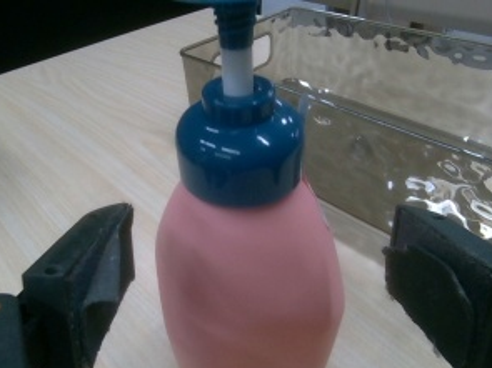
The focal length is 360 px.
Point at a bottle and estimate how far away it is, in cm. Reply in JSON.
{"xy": [249, 278], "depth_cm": 11.0}
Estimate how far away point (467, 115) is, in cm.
30.3
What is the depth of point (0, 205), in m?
0.28
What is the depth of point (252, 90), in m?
0.09
